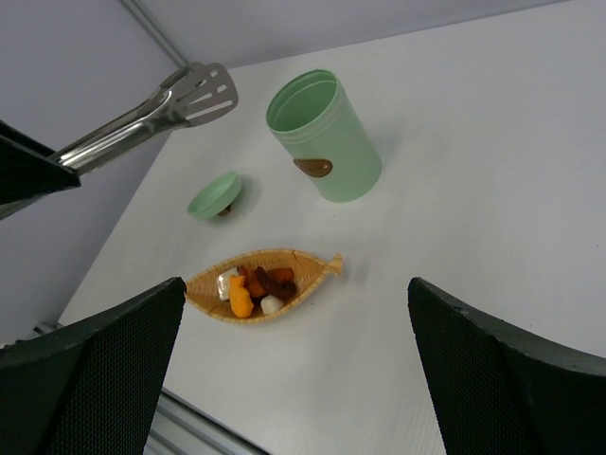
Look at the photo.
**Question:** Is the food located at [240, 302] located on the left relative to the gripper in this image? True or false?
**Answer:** true

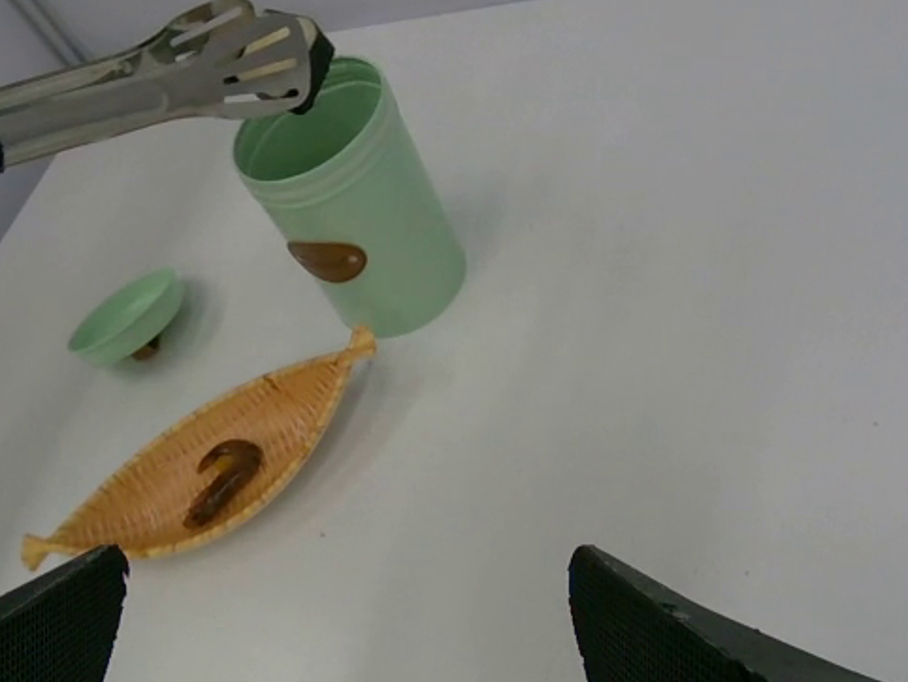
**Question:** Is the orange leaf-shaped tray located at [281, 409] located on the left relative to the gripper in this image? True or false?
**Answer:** true

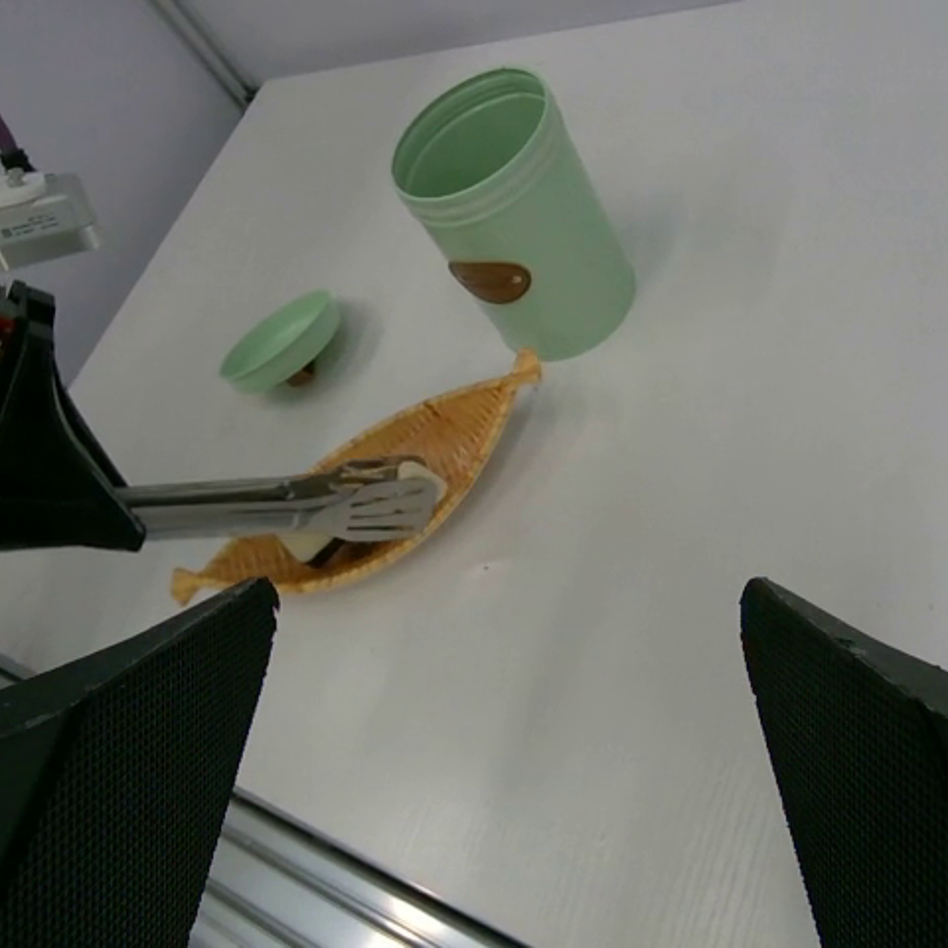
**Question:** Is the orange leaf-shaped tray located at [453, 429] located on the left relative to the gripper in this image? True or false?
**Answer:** true

